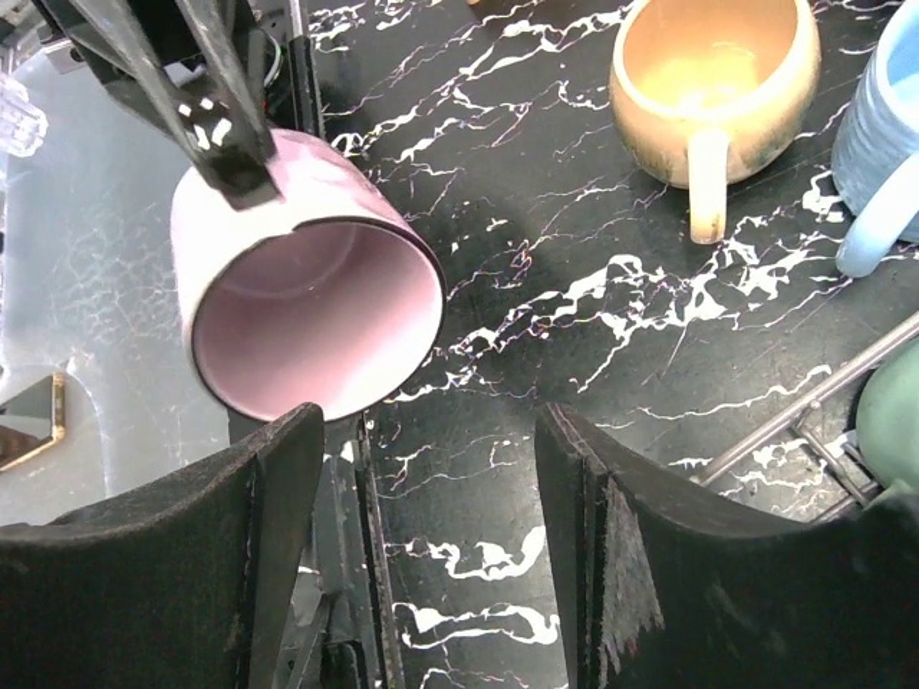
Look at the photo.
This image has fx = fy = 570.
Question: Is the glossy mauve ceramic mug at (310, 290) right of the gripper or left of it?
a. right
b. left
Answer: b

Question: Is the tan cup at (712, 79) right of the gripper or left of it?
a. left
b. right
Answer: b

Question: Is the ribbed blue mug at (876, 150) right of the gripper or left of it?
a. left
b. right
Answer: b

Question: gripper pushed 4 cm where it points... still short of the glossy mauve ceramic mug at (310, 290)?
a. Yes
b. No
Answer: a

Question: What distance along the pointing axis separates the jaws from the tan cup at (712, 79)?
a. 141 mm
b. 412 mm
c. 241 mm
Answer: c

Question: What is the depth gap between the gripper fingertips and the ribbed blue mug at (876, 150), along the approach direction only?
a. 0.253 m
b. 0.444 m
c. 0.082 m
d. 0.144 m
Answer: d

